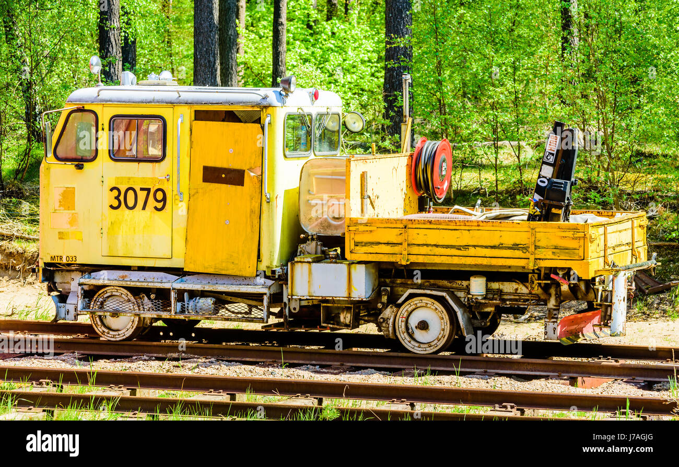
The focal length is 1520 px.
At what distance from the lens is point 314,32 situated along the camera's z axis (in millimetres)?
47437

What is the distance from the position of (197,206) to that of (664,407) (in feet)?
21.2

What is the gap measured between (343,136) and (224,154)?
1479 centimetres

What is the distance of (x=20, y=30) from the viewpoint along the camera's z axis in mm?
31437

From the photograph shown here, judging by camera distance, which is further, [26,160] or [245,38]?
[245,38]

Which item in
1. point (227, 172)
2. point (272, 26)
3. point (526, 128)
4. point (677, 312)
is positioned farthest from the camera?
point (272, 26)

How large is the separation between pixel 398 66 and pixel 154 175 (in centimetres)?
1393

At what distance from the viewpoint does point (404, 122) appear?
68.2 ft

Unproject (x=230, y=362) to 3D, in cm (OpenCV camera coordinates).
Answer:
(-127, 150, 1775)

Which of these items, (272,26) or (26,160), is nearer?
(26,160)

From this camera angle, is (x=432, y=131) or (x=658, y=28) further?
(x=432, y=131)

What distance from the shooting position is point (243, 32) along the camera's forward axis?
44156 millimetres

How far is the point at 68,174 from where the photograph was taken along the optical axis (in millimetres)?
18484

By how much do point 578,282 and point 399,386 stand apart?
2.97 m

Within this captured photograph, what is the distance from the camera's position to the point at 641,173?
2875cm

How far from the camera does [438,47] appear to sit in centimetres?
2831

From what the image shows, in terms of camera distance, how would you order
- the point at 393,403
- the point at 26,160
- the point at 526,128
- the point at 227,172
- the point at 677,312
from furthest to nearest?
the point at 26,160 > the point at 526,128 > the point at 677,312 > the point at 227,172 > the point at 393,403

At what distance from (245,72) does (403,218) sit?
28228 millimetres

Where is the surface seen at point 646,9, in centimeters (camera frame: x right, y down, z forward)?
(497, -363, 2466)

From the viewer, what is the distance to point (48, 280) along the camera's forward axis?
62.9 feet

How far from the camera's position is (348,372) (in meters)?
16.9

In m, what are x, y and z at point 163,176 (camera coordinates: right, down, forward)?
(-2.09, -0.68, 18.06)

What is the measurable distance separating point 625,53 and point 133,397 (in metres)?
13.4
